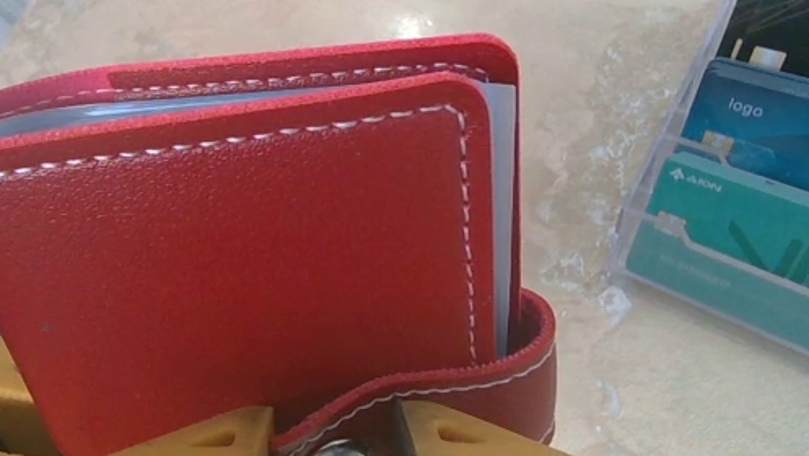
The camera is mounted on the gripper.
Query: Suppose the left side of the image were blacked out. Would the dark VIP card located at [796, 20] be hidden?
Result: no
Query: If a printed copy of the photo were rotated by 180 degrees once, where would the dark VIP card located at [796, 20] be, right or left?
Result: left
